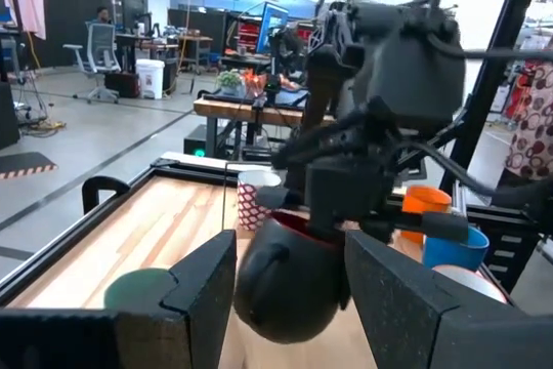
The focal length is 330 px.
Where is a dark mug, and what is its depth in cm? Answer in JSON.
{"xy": [291, 272], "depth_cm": 28.6}
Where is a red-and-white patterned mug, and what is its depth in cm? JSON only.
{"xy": [253, 178], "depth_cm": 65.2}
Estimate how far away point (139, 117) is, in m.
4.755
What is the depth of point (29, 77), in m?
5.043
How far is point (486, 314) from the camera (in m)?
0.057
